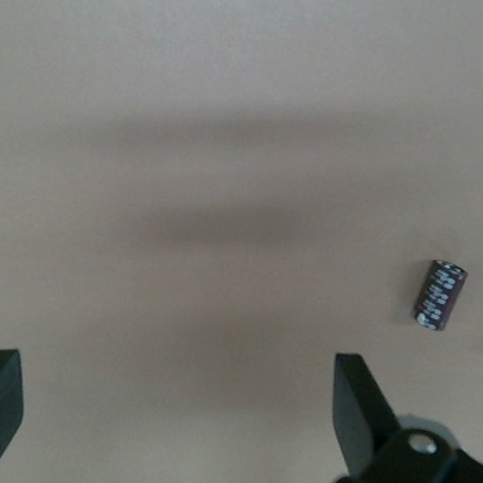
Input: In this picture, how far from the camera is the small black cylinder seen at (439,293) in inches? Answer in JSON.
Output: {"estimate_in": 19.6}
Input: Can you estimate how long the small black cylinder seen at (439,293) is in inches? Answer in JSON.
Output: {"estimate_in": 2.6}
